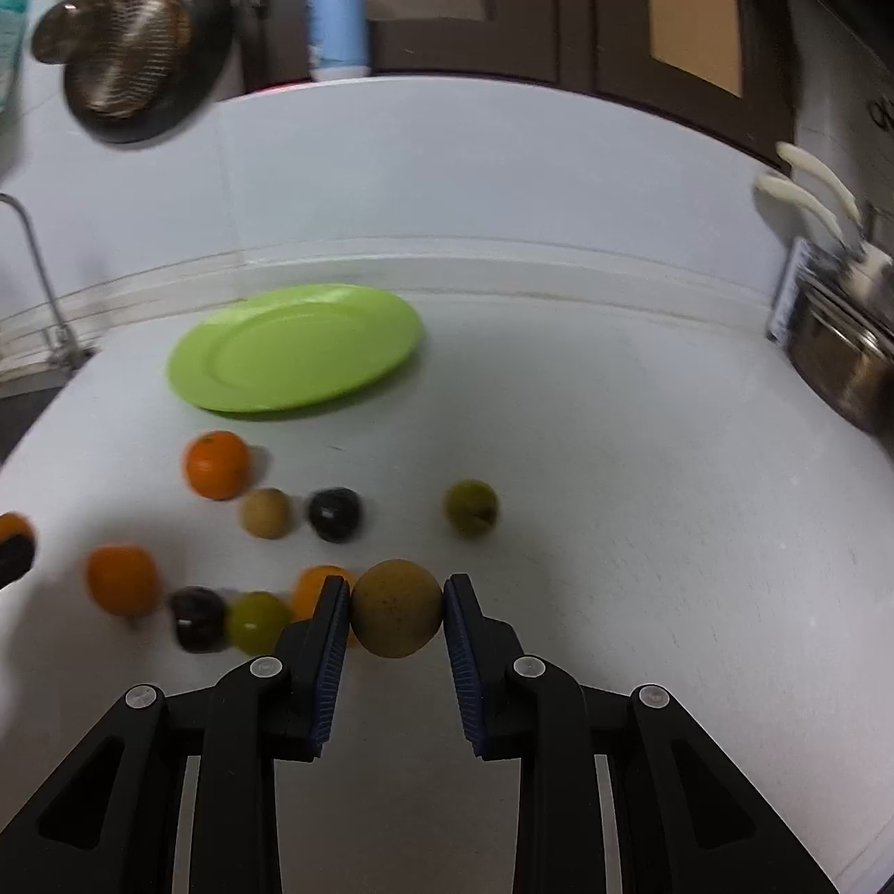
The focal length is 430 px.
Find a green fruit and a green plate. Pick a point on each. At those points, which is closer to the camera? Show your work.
Green fruit: at (467, 500), depth ≈ 19.6 cm
Green plate: at (300, 346), depth ≈ 34.5 cm
Depths: 19.6 < 34.5
Closer to the camera: green fruit
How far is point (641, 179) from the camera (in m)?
0.32
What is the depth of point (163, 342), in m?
0.39
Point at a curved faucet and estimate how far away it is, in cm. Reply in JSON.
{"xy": [67, 352], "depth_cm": 37.6}
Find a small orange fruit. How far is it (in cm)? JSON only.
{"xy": [216, 461], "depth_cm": 21.4}
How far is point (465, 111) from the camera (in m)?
0.29
